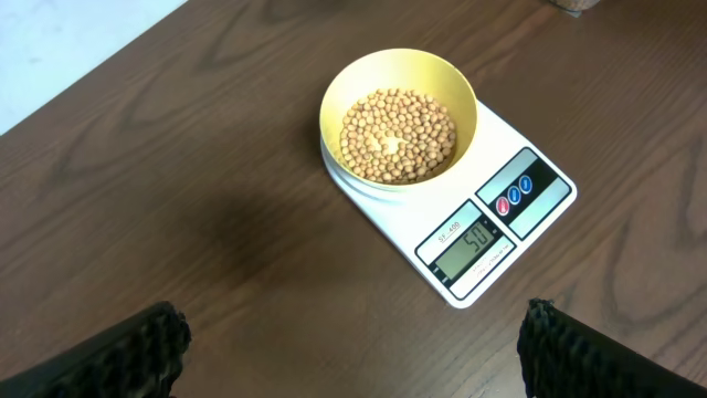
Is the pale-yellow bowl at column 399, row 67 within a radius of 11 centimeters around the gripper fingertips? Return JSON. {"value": false}
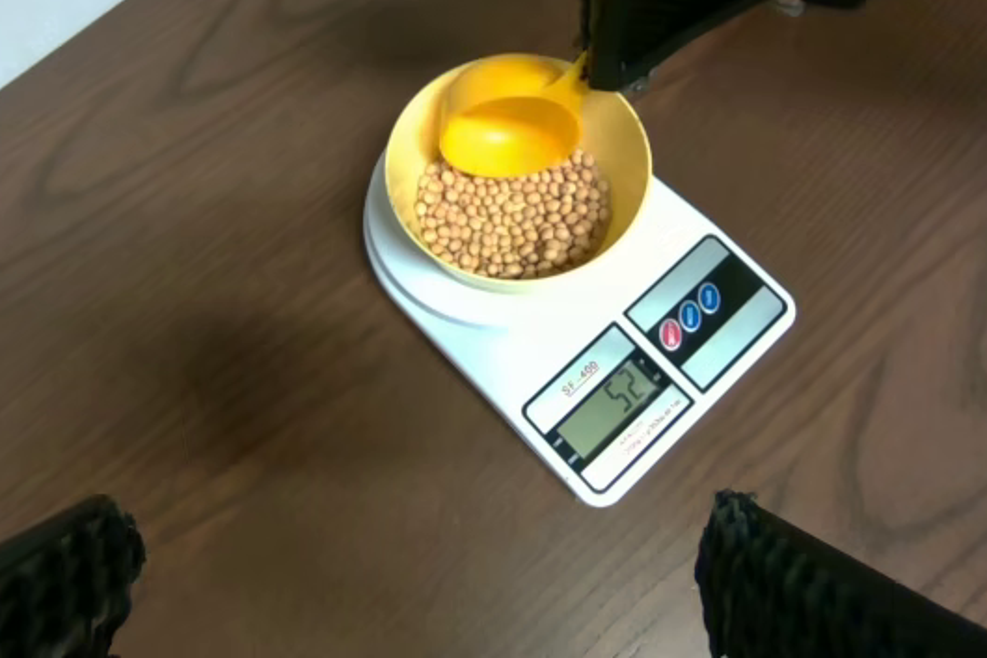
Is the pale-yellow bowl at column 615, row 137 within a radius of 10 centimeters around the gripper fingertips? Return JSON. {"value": false}
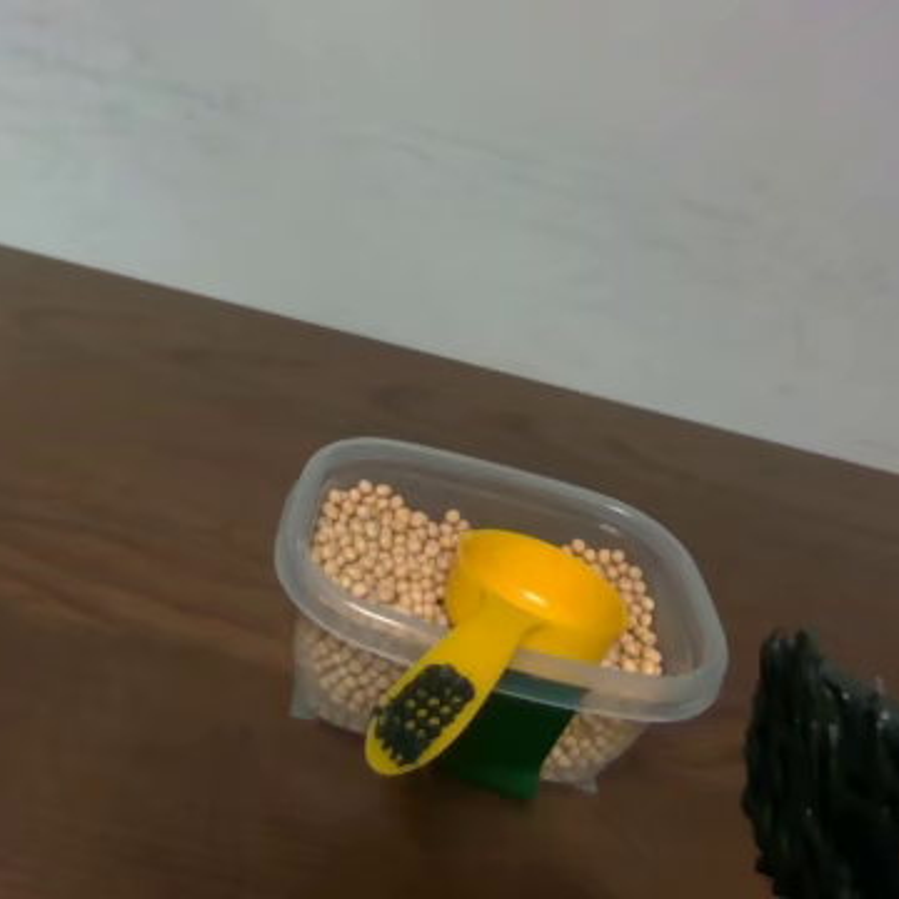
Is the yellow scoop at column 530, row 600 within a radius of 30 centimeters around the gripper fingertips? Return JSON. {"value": true}
